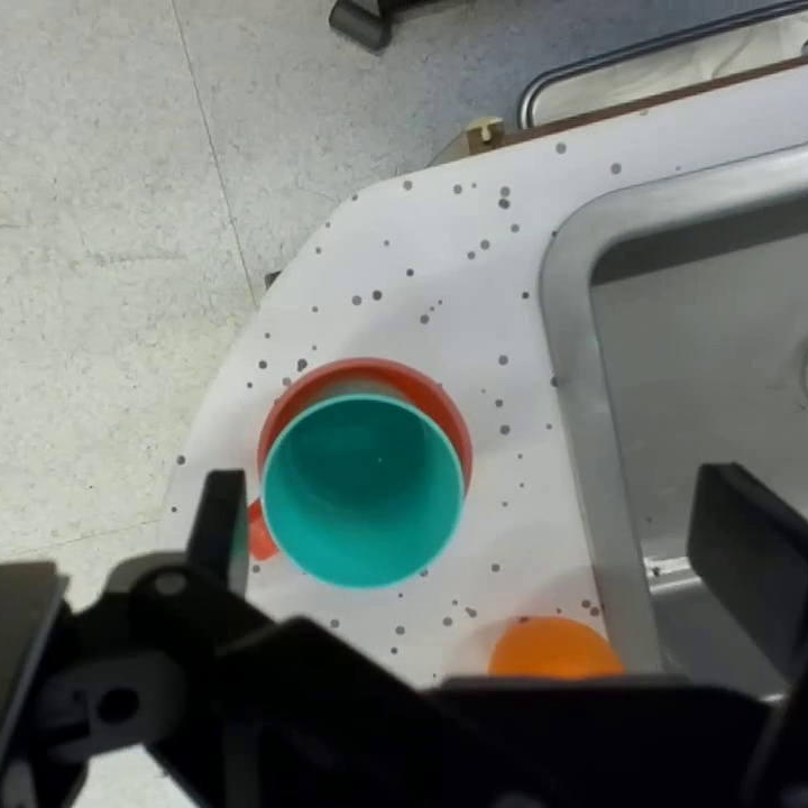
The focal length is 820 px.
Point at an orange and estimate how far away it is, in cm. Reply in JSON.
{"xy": [551, 646], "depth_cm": 25.2}
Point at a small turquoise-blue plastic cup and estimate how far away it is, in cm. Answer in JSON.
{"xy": [361, 489], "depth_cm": 25.9}
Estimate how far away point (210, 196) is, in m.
0.779
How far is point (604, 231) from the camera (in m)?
0.253
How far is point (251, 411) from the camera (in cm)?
27.0
